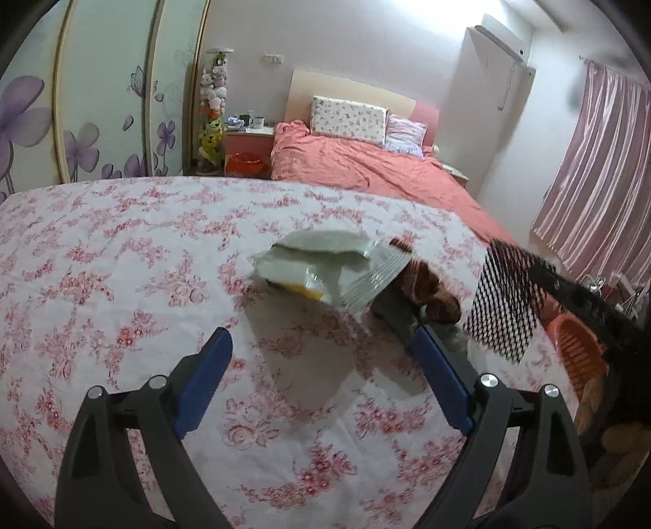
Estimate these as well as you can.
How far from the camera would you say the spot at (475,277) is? 30.6 cm
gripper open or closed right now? The gripper is open.
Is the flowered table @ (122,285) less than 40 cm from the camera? Yes
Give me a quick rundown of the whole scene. It's a bedroom seen over a surface covered in white cloth with a pink-red floral print, with a pale shiny packet and some crumpled brown and grey fabric on it. Behind that is a bed with coral bedding, a striped curtain on the right and a wall-mounted air conditioner. Panels with purple flowers stand on the left.
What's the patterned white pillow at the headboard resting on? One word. Bed
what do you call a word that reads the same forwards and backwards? It's called a palindrome.
